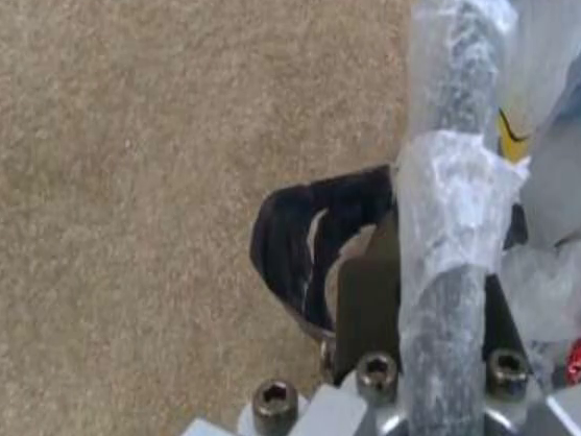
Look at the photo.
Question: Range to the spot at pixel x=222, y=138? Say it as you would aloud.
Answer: Three hundred thirty-seven millimetres

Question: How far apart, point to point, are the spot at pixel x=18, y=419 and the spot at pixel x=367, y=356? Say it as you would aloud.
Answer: Two hundred forty-seven millimetres

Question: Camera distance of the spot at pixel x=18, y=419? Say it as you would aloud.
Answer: Two hundred eighty-five millimetres

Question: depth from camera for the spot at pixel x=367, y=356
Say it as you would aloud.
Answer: One hundred five millimetres

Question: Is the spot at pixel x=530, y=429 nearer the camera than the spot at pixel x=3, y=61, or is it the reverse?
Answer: The spot at pixel x=530, y=429

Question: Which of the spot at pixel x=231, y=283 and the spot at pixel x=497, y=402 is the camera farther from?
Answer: The spot at pixel x=231, y=283

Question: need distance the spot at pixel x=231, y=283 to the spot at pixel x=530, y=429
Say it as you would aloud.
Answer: Two hundred forty-one millimetres

